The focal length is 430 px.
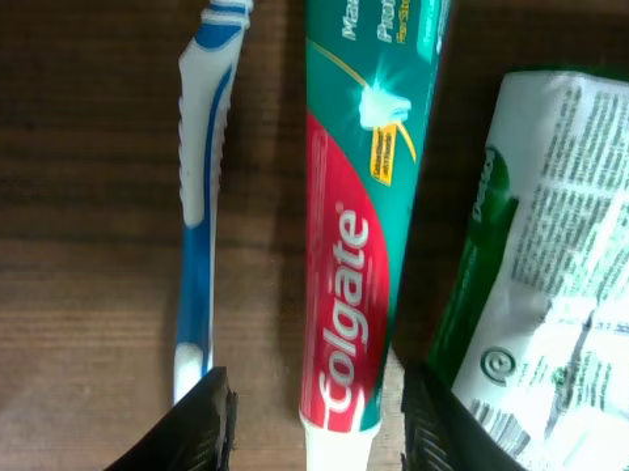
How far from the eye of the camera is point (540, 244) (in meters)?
0.082

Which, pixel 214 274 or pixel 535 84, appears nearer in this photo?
pixel 535 84

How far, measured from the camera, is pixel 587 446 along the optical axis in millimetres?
94

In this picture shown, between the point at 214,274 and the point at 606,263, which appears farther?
the point at 214,274

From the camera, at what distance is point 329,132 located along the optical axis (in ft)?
0.286

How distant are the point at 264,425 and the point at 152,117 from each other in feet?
0.301

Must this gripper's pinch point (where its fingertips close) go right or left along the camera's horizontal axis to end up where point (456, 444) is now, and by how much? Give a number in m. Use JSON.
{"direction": "right", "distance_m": 0.024}

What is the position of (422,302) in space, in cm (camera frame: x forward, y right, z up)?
(11.6, 2.9, -1.8)

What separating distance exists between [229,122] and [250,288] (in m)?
0.043

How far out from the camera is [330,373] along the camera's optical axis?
0.097 m

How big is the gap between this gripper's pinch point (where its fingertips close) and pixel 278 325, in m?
0.024

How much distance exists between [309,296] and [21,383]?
89 mm

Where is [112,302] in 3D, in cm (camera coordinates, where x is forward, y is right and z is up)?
(11.1, -5.4, -1.8)

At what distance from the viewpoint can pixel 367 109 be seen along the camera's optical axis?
0.085 meters

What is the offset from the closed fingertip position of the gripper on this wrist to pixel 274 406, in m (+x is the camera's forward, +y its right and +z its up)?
(0.029, -0.008, -0.015)

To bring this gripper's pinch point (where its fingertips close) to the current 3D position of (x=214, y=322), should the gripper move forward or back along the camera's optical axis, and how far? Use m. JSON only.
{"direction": "forward", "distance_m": 0.019}

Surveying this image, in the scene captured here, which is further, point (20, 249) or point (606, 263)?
point (20, 249)

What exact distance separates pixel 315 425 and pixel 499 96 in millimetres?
86

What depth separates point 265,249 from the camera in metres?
0.109

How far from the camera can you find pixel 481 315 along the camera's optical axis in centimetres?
9.0

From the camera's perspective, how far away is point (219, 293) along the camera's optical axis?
11.2cm

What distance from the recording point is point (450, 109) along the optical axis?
3.99 inches

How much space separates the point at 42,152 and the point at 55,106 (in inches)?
0.46

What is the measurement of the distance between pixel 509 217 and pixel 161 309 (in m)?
0.087

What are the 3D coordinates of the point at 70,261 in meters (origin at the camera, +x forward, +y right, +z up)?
(0.107, -0.063, -0.007)
